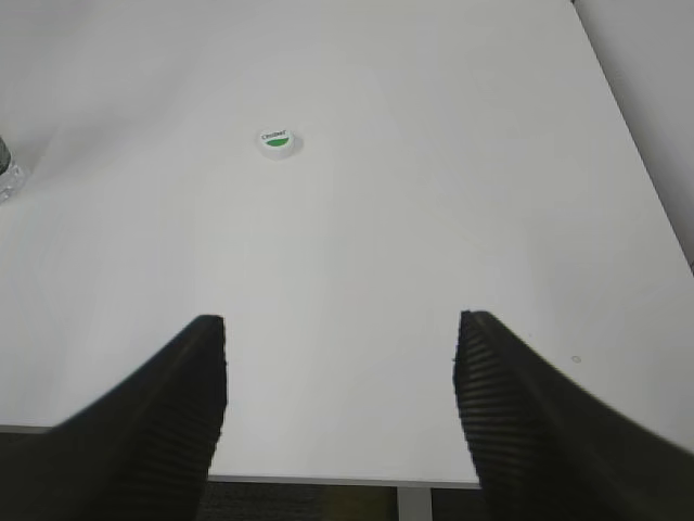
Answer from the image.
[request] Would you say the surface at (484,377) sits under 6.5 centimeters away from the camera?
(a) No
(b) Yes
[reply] a
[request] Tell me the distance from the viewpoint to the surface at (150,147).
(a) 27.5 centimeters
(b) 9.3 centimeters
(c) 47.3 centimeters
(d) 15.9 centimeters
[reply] c
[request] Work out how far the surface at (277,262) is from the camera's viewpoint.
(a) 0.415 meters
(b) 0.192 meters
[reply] a
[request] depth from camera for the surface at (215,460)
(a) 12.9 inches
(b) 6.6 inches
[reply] a
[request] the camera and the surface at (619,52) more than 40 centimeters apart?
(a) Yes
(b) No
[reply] a
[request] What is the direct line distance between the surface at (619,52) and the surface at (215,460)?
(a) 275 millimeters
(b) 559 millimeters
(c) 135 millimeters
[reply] b
